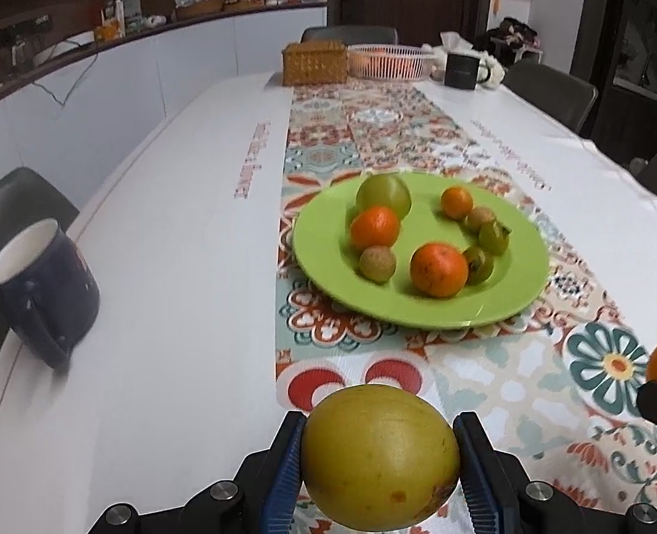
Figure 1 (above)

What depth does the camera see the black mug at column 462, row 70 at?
That's 81 cm.

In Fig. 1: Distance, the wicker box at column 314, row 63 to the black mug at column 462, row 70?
Looks like 36 cm.

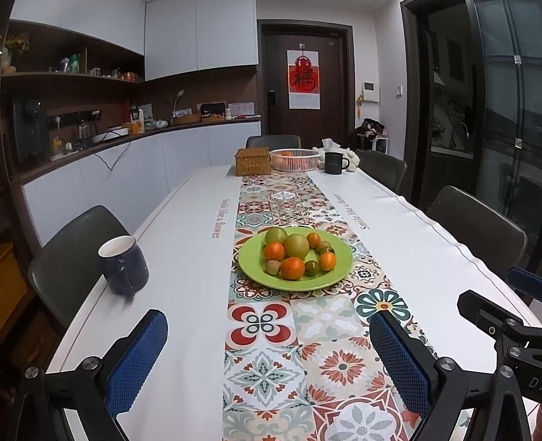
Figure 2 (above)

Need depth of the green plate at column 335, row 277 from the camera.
40 cm from the camera.

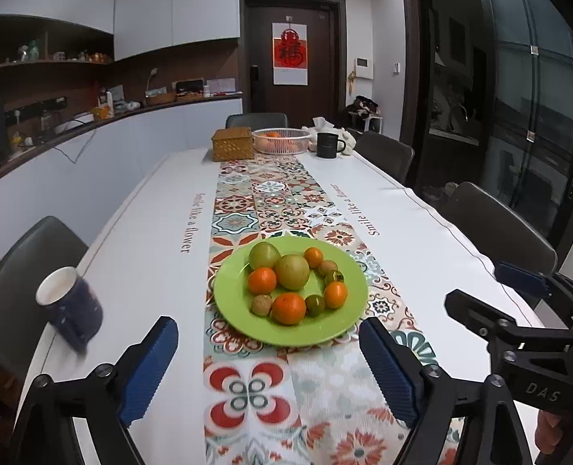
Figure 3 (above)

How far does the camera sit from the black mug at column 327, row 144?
94 cm or so.

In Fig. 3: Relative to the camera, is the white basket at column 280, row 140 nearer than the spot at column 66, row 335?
nope

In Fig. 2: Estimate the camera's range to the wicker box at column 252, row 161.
Around 108 cm.

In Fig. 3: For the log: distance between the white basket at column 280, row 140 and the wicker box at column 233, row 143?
About 19 cm apart.

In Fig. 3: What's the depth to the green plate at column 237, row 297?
Around 33 cm.

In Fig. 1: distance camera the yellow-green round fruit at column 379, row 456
Estimated at 8 cm.

